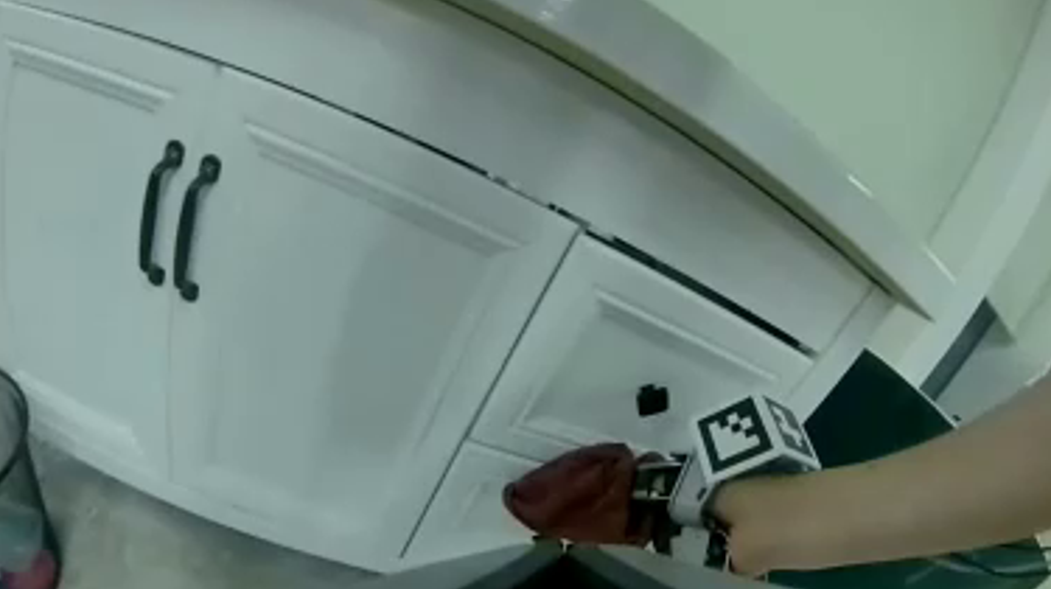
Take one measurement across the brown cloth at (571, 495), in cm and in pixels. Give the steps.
True size: about 12.2 cm
Edge pixels: (505, 495), (629, 495)
Size in pixels = 629 - 505 = 124 px
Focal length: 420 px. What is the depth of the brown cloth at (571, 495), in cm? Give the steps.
Distance = focal length * true size / size in pixels = 420 * 12.2 / 124 = 41.3 cm
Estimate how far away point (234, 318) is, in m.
0.296
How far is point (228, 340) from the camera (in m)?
0.305
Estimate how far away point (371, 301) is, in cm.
30.6
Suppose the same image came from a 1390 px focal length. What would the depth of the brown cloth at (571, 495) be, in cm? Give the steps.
Distance = focal length * true size / size in pixels = 1390 * 12.2 / 124 = 136.8 cm
